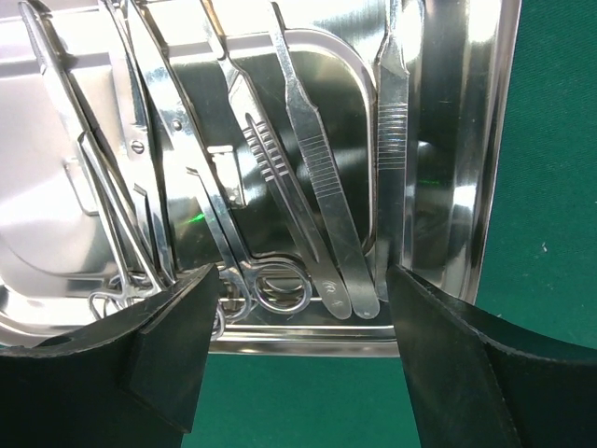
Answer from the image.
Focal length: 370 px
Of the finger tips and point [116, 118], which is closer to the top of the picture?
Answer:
point [116, 118]
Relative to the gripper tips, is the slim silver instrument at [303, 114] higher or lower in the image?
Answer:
higher
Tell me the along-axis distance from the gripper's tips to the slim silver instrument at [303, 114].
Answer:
29mm
